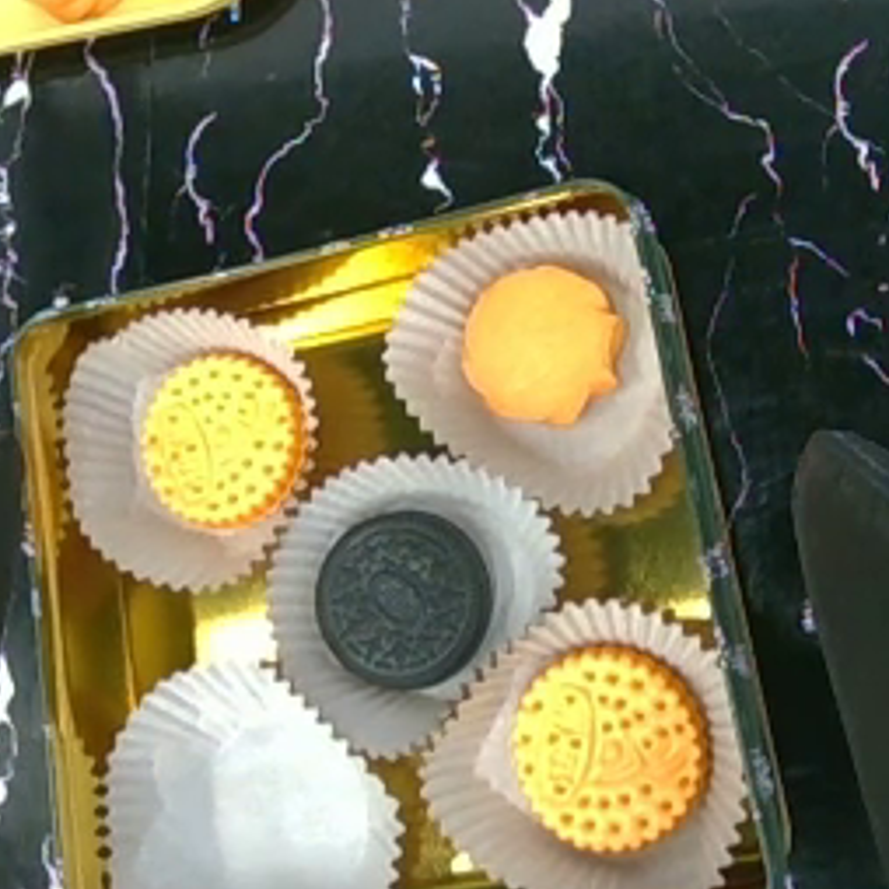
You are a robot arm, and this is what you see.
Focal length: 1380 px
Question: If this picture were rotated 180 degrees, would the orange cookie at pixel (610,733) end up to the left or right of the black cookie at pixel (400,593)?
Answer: left

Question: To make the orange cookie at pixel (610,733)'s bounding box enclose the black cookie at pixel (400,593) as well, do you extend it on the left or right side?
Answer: left

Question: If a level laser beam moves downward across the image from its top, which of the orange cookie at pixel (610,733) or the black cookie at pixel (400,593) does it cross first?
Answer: the black cookie

